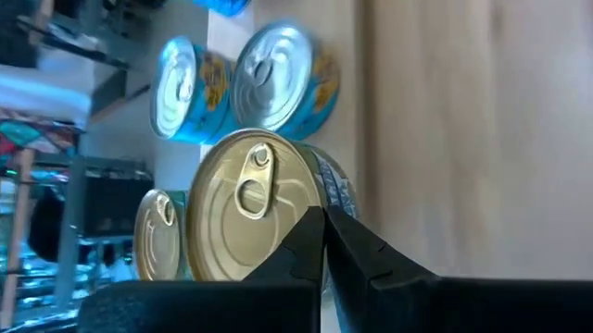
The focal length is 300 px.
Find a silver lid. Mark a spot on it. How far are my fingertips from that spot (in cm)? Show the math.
Where the fingertips would meet: pixel (326, 222), depth ≈ 11.0 cm
Silver lid: pixel (176, 70), depth ≈ 24.5 cm
Forward = object depth − fingertip depth = 24.5 − 11.0 = 13.5 cm
Right of the fingertips ≈ -11.0 cm
Down from the fingertips ≈ -10.0 cm
Straight-line distance = √(forward² + right² + down²) = √(13.5² + (-11.0)² + (-10.0)²) = 20.1 cm
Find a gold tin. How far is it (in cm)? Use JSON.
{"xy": [260, 180], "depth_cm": 14.6}
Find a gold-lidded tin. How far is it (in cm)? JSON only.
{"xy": [159, 246], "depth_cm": 23.3}
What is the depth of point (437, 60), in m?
0.21
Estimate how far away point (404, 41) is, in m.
0.23
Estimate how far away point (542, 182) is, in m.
0.16
